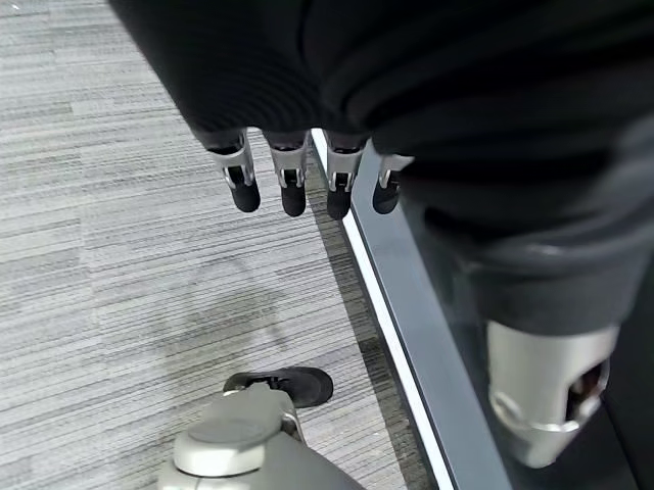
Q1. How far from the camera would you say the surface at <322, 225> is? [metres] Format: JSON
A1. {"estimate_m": 0.696}

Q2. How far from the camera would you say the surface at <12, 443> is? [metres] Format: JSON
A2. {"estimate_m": 0.490}

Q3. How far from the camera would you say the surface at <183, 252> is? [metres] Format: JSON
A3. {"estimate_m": 0.619}

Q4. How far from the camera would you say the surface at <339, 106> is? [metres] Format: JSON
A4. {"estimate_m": 0.072}

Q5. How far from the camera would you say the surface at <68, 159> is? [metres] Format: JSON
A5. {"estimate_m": 0.621}

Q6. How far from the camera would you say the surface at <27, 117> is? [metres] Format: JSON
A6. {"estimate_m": 0.625}

